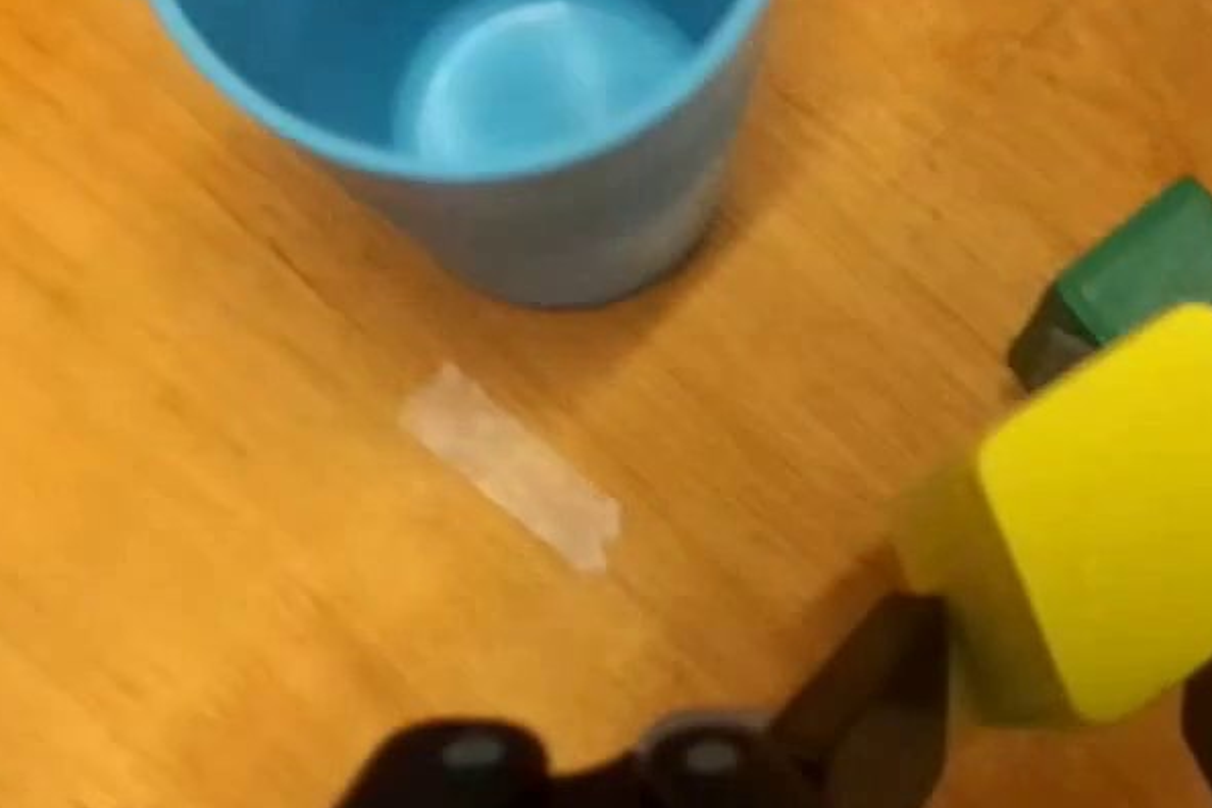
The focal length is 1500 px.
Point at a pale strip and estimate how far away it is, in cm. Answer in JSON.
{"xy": [511, 468], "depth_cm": 24.9}
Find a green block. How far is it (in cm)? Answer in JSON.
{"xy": [1190, 266], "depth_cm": 21.2}
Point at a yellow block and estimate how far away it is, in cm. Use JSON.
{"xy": [1149, 517], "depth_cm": 13.7}
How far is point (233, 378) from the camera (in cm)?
25.0
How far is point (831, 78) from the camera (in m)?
0.260
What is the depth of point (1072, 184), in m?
0.259
